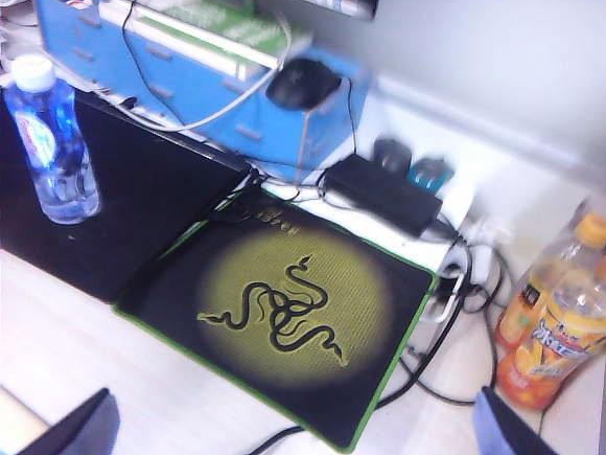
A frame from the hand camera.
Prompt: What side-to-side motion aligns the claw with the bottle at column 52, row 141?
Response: left 26.7 centimeters

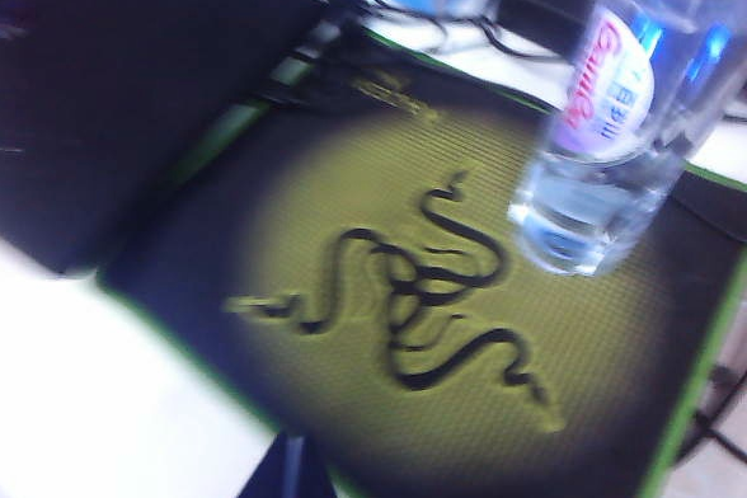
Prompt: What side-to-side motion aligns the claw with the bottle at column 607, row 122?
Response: right 9.9 centimeters

